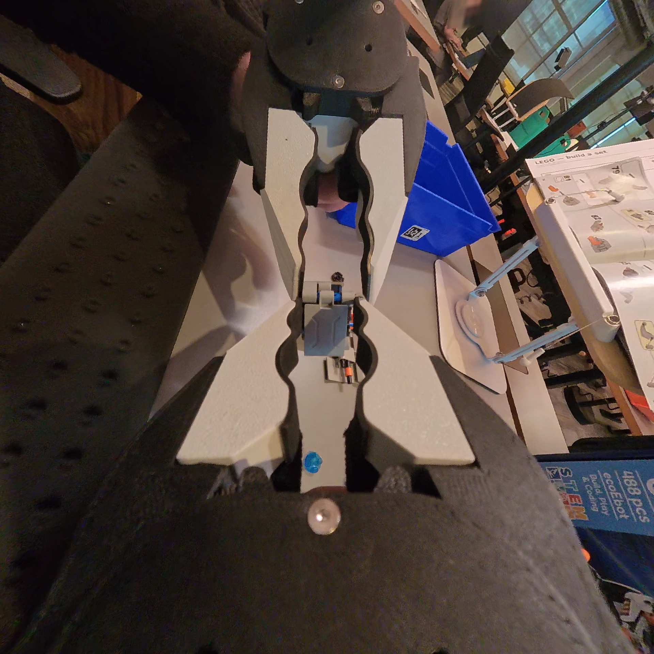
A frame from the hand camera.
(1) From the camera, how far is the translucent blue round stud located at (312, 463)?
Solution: Around 22.8 centimetres
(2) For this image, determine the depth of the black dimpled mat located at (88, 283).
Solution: Around 17.7 centimetres
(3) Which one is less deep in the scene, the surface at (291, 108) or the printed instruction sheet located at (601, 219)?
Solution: The surface at (291, 108)
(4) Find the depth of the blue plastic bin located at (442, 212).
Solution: Around 39.3 centimetres
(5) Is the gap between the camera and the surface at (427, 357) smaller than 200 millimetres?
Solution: Yes
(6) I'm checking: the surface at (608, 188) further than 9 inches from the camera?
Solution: Yes
